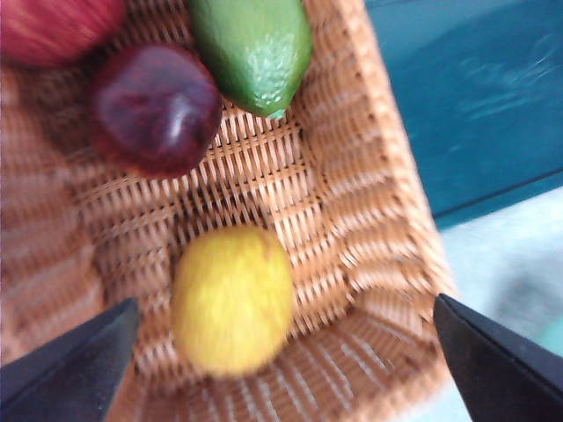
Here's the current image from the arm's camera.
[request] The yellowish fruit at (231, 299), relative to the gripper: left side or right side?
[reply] Left, as far as I can tell.
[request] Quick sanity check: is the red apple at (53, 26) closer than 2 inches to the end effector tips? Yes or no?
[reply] no
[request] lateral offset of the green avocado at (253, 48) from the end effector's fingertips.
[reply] That's 17 millimeters left.
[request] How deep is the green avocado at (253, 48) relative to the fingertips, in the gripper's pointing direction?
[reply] 91 millimeters forward.
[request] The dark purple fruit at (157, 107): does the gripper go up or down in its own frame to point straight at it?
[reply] Go up.
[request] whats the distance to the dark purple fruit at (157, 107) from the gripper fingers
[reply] About 99 millimeters straight-line.
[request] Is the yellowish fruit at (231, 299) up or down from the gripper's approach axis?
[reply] The gripper should go down.
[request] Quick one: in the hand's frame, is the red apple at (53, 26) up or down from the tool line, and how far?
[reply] Shift 84 millimeters up.
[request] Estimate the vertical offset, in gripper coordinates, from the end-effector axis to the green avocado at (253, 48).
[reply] It's 77 millimeters up.
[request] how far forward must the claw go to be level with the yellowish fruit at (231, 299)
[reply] Looks like 47 millimeters.
